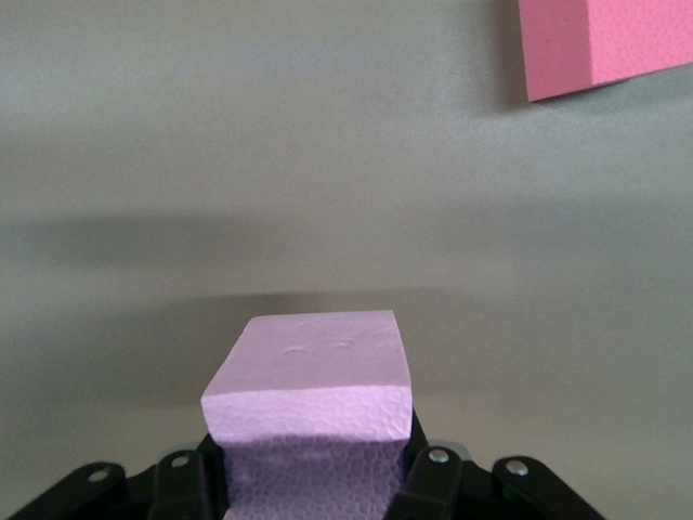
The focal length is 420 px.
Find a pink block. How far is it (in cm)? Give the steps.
Pixel: (306, 403)
Edges: (207, 422), (411, 413)
Size in pixels = sqrt((411 - 207)^2 + (422 - 413)^2) = 204 px
Actual size: about 5.7 cm
Distance from the camera = focal length * actual size / size in pixels = 420 * 5.7 / 204 = 11.7 cm
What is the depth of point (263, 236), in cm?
24.3
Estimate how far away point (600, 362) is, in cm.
26.9
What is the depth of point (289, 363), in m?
0.127
